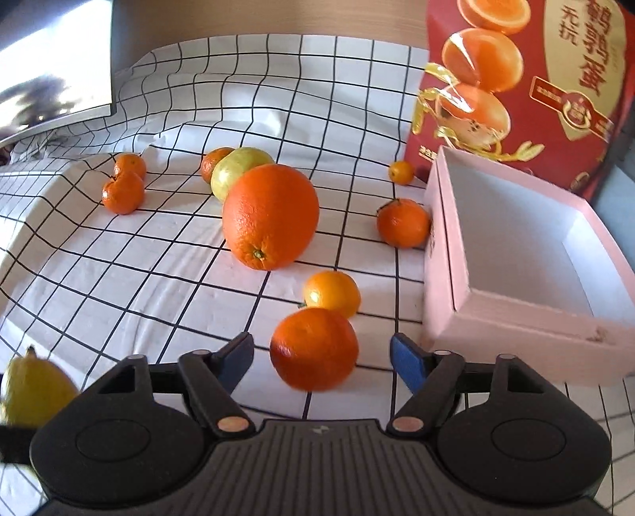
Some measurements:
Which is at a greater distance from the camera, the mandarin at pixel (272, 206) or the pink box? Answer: The pink box.
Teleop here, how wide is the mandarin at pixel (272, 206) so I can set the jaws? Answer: 6.5 centimetres.
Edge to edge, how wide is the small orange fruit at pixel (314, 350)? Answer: 4.5 centimetres.
